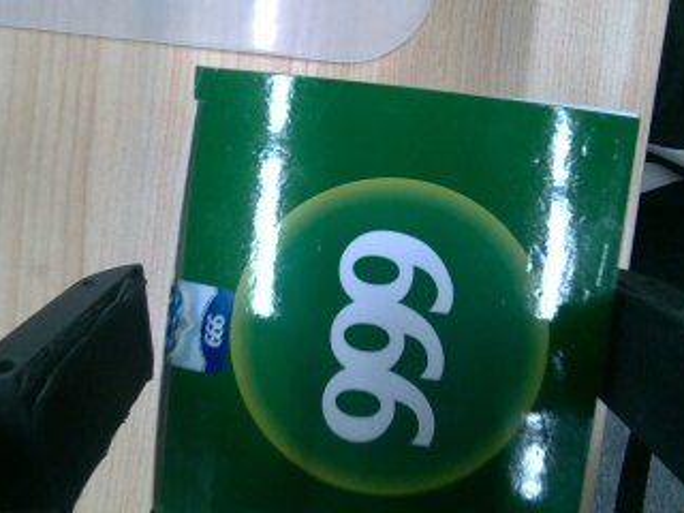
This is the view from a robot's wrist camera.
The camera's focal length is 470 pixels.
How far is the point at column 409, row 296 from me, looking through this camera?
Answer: 80 mm or so.
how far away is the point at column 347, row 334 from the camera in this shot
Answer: Roughly 80 mm.
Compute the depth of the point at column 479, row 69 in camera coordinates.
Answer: 155 mm or so.
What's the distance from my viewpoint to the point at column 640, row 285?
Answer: Estimated at 77 mm.
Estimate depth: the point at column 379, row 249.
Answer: About 79 mm.
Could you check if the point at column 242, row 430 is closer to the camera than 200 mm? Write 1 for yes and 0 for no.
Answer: 1
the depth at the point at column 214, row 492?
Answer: Roughly 81 mm.
